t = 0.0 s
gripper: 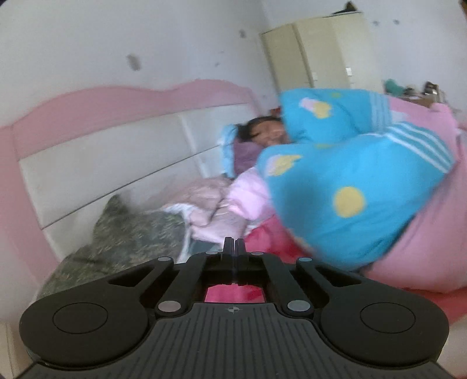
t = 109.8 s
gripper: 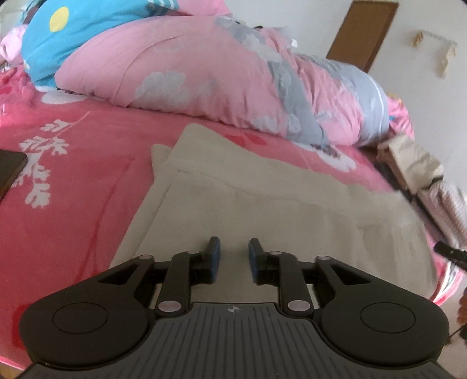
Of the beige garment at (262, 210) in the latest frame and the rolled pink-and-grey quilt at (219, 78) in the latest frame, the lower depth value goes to the beige garment.
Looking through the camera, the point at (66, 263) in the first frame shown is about 0.364 m away.
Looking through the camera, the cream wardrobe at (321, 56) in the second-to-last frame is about 1.545 m away.
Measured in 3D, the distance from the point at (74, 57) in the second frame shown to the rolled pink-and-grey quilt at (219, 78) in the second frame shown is 0.276 m.
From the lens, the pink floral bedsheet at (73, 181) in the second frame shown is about 0.171 m away.
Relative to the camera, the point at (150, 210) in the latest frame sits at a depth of 0.157 m.
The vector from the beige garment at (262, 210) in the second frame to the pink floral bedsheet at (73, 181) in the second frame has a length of 0.183 m.
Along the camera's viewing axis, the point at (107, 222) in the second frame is 0.158 m out.
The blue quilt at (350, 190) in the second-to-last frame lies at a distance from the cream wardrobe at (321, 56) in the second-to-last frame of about 1.802 m.
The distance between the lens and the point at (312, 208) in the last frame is 0.213 m.
